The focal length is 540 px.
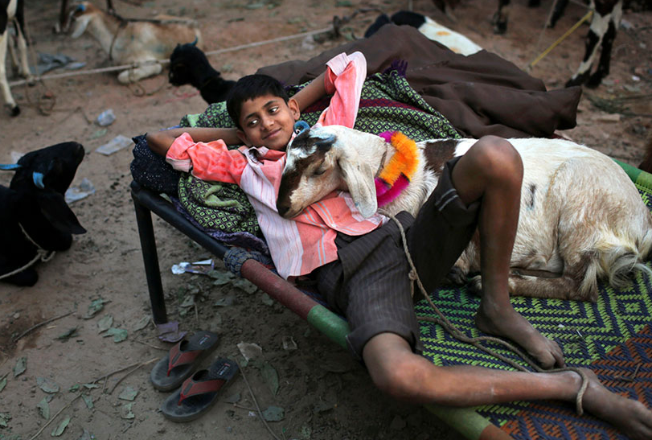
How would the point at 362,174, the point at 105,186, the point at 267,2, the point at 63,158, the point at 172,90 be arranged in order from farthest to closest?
the point at 267,2 > the point at 172,90 > the point at 105,186 > the point at 63,158 > the point at 362,174

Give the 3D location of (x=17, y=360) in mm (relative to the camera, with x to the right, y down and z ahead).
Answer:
(-1745, 796, 3037)

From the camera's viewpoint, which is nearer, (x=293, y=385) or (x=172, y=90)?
(x=293, y=385)

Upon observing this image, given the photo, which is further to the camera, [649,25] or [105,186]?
[649,25]

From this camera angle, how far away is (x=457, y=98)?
3173mm

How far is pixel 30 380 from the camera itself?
2.92 metres

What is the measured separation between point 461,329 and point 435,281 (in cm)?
22

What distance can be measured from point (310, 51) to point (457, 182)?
16.7ft

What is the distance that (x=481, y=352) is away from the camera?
6.55 ft

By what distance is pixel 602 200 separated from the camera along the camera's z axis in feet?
7.40

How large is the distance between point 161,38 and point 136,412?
16.2 feet

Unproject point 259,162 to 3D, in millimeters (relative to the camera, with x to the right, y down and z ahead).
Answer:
(-314, -268, 2530)

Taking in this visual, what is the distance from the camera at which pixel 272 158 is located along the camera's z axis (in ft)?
8.29

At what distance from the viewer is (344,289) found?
214 cm

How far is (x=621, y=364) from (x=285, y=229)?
141 cm

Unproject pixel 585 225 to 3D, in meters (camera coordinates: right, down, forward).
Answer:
(1.09, 0.02, 2.25)

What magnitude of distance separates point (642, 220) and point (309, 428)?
179 cm

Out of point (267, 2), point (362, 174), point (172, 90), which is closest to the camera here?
point (362, 174)

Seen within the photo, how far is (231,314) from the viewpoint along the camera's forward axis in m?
3.32

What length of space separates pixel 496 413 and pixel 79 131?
4913mm

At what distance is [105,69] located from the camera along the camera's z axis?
5751 millimetres

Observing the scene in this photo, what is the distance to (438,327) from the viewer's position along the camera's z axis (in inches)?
85.3

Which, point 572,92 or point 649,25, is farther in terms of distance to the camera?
point 649,25
